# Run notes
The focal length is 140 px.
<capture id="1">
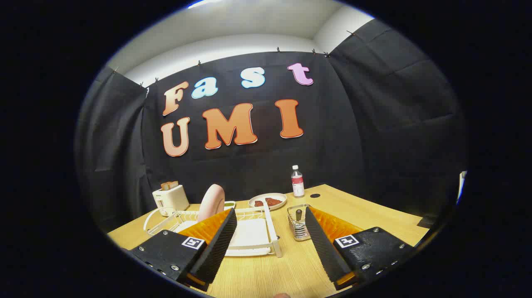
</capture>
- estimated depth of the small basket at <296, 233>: 30 cm
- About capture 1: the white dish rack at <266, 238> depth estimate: 33 cm
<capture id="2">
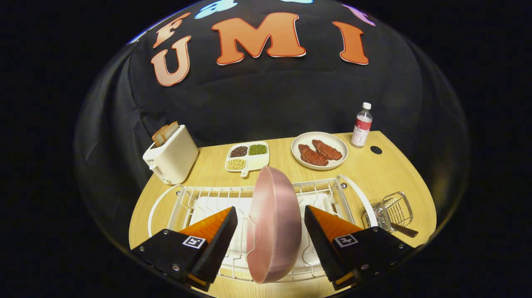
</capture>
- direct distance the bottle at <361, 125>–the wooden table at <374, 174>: 20 cm
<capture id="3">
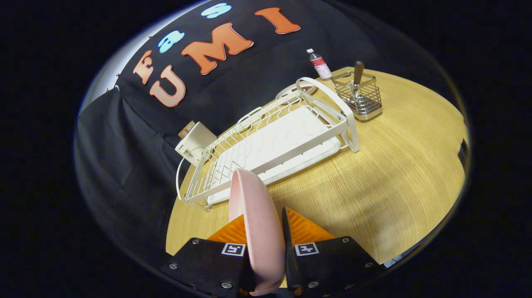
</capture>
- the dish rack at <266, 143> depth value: 39 cm
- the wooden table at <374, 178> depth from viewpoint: 16 cm
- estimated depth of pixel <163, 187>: 70 cm
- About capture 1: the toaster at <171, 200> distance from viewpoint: 50 cm
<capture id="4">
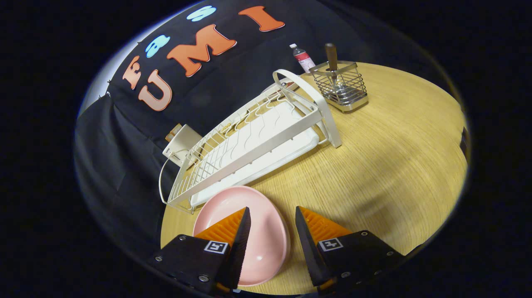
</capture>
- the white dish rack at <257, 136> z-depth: 35 cm
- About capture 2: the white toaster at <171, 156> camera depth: 35 cm
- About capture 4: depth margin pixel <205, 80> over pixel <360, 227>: 49 cm
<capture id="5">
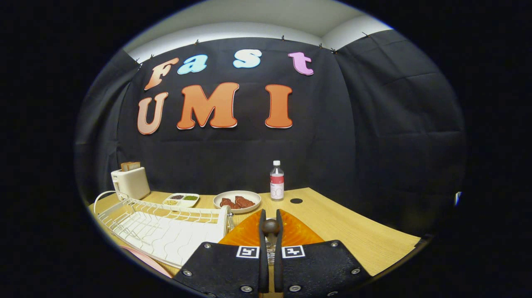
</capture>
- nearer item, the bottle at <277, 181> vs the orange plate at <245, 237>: the orange plate
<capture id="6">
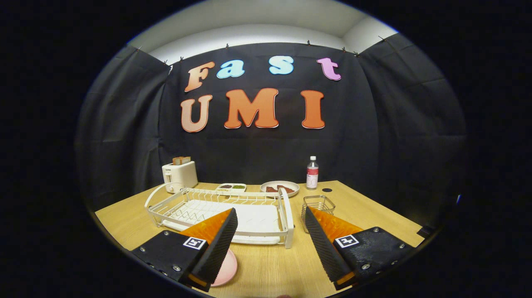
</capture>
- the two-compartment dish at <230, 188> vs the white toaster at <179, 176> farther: the two-compartment dish
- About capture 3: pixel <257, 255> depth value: 6 cm
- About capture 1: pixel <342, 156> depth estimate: 90 cm
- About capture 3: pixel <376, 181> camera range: 16 cm
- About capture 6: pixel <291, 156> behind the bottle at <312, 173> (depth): 20 cm
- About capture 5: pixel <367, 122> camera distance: 73 cm
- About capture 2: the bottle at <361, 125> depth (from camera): 39 cm
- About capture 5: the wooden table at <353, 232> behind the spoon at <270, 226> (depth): 15 cm
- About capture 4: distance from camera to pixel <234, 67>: 56 cm
